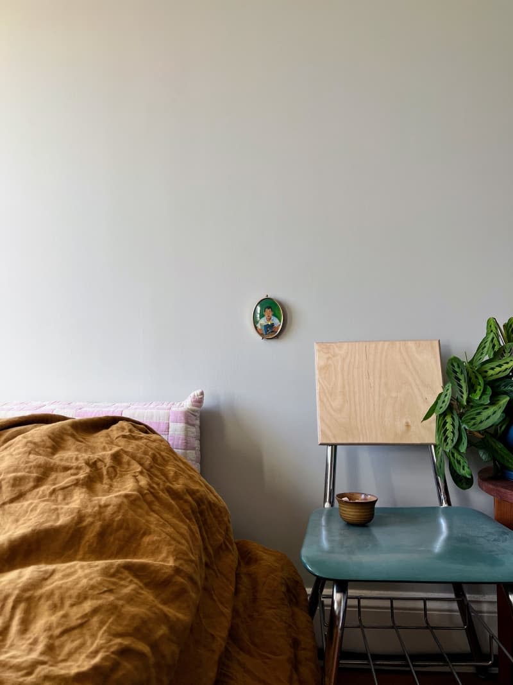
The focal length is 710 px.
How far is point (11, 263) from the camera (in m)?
2.369
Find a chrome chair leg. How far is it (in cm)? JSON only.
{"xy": [469, 627], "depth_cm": 194.3}
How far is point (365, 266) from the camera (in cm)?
215.3
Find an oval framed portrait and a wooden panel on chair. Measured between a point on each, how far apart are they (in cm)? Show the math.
Oval framed portrait: pixel (268, 318), depth ≈ 216.6 cm
Wooden panel on chair: pixel (377, 391), depth ≈ 202.5 cm
Offset in the image plane ≈ 37.6 cm
Depth offset = 216.6 - 202.5 = 14.1 cm
Total distance = √(offset in the image plane² + depth offset²) = √(37.6² + 14.1²) = 40.2 cm
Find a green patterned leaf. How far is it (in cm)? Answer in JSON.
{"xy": [458, 378], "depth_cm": 185.5}
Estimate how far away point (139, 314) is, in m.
2.263
